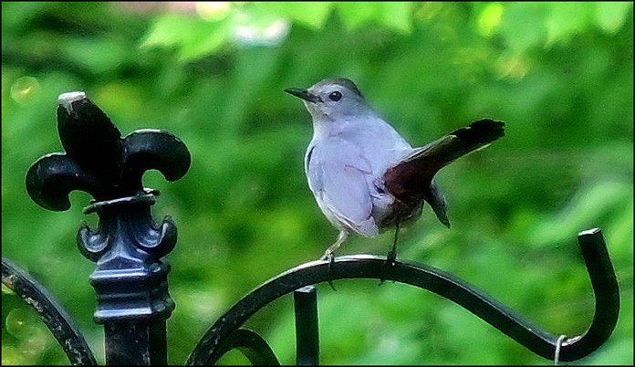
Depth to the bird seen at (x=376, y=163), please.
862mm.
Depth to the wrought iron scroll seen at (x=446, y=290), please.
814mm.
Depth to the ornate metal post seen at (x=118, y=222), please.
811mm.
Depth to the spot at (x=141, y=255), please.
810mm.
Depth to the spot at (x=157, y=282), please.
813mm.
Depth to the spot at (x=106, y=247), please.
815mm.
